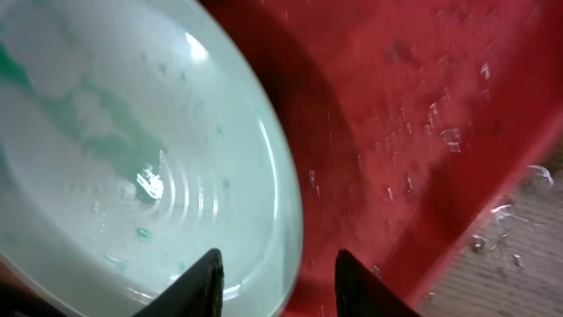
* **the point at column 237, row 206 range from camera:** 12 cm
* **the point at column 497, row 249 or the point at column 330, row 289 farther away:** the point at column 330, row 289
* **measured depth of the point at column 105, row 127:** 12 cm
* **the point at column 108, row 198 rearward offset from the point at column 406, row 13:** 6 cm
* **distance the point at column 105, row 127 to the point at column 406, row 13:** 12 cm
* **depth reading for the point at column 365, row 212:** 12 cm
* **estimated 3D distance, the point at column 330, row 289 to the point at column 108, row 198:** 12 cm
